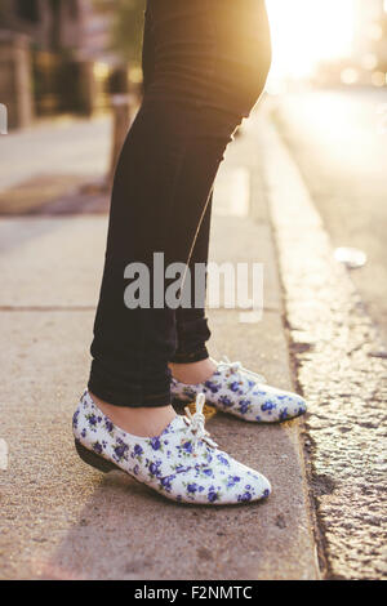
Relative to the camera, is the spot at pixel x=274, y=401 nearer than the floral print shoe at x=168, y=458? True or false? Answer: false
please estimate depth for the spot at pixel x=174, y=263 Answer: 1.27 metres
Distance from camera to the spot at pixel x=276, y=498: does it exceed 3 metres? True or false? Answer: false
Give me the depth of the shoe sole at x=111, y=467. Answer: 1.32 metres
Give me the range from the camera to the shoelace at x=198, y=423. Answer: 1.30 metres
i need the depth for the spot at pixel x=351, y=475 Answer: 1.35 metres
